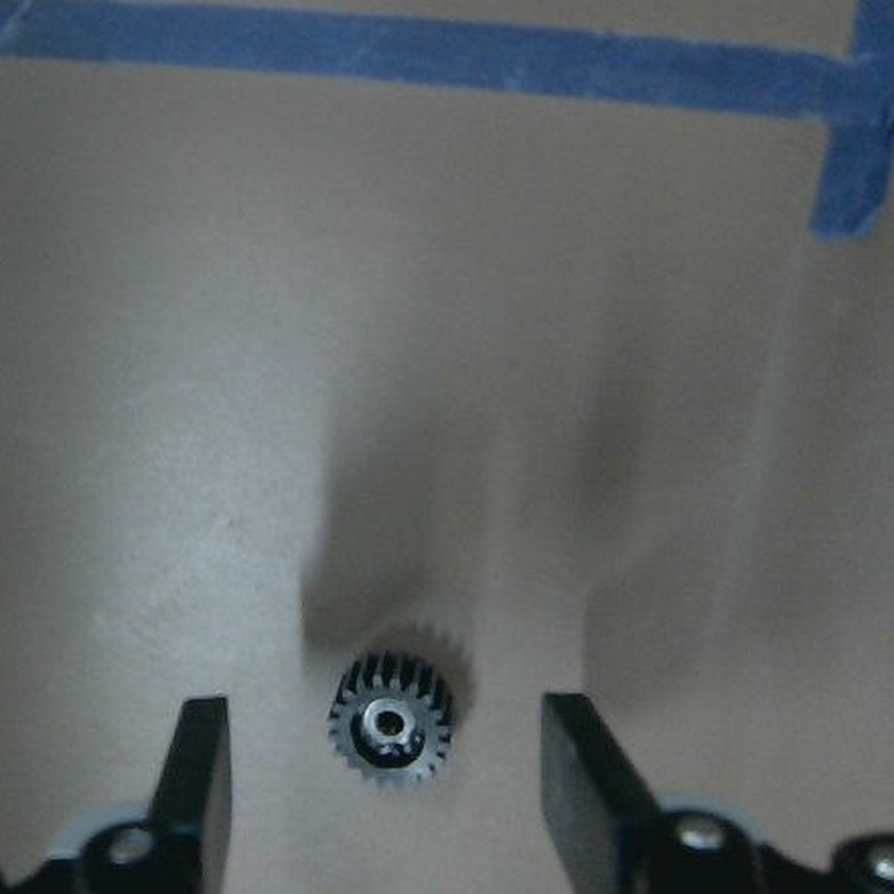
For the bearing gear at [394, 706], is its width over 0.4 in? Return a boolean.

true

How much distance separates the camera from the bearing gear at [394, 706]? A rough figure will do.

about 0.17 m

